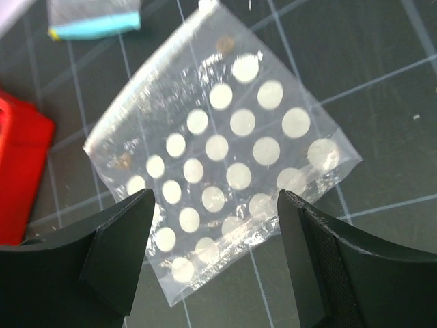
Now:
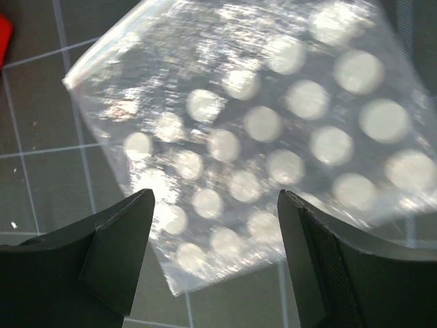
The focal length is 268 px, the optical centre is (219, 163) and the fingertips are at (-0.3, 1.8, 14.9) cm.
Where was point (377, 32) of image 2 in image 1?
[274, 67]
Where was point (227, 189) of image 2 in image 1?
[201, 204]
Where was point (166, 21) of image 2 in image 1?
[147, 92]
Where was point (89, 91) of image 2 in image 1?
[100, 151]
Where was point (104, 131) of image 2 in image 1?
[112, 179]
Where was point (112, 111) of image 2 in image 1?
[116, 163]
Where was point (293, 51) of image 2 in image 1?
[227, 92]
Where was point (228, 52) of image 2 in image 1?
[187, 103]
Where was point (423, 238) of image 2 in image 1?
[356, 211]
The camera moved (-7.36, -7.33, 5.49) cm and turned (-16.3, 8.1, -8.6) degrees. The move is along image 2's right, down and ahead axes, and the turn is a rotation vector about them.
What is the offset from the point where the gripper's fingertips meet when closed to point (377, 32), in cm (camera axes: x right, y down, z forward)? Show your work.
Match in image 1: (274, 67)
Lens distortion: small
Without the rotation = (274, 67) rotated by (16.3, -8.1, 8.6) degrees = (262, -19)
Disparity in x = 262 - 377 = -115 px
Pixels from centre = 262 - 219 = 43 px
Depth = (focal length · move right - pixels from centre · move ahead) / disparity = (268 · (-7.36) - 43 · 5.49) / (-115) = (-1972.48 - 236.07) / (-115) = -2208.55 / (-115) = 19.2 cm
Right of the camera ≈ 11.5 cm
Down from the camera ≈ -9.5 cm
Offset = (right, down, depth) - fingertips = (11.5, -9.5, 19.2) - (-0.3, 1.8, 14.9) = (11.8, -11.3, 4.3) cm
Between the fingers? no
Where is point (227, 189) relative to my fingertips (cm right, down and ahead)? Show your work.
Match in image 1: (201, 204)
Lens distortion: small
Without the rotation = (201, 204) rotated by (16.3, -8.1, 8.6) degrees = (162, 121)
Disparity in y = 121 - 189 = -68 px
Pixels from centre = 121 - 163 = -42 px
Depth = (focal length · move down - pixels from centre · move ahead) / disparity = (268 · (-7.33) - (-42) · 5.49) / (-68) = (-1964.44 - (-230.58)) / (-68) = -1733.86 / (-68) = 25.5 cm
Right of the camera = (x - centre x) · depth / focal length = (227 - 219) · 25.5 / 268 = 0.8 cm
Down from the camera = (y - centre y) · depth / focal length = (189 - 163) · 25.5 / 268 = 2.5 cm
Offset = (right, down, depth) - fingertips = (0.8, 2.5, 25.5) - (-0.3, 1.8, 14.9) = (1.1, 0.7, 10.6) cm
Between the fingers? no
